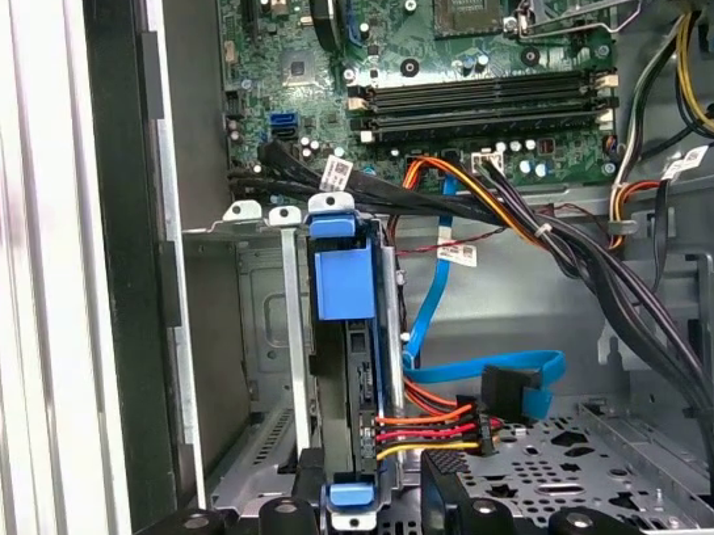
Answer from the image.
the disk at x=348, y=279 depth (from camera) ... 19.9 centimetres
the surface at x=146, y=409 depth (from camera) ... 18.7 centimetres
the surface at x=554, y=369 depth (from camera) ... 20.7 centimetres
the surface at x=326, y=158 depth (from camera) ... 33.8 centimetres
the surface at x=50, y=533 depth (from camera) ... 37.8 centimetres
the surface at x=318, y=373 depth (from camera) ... 20.5 centimetres
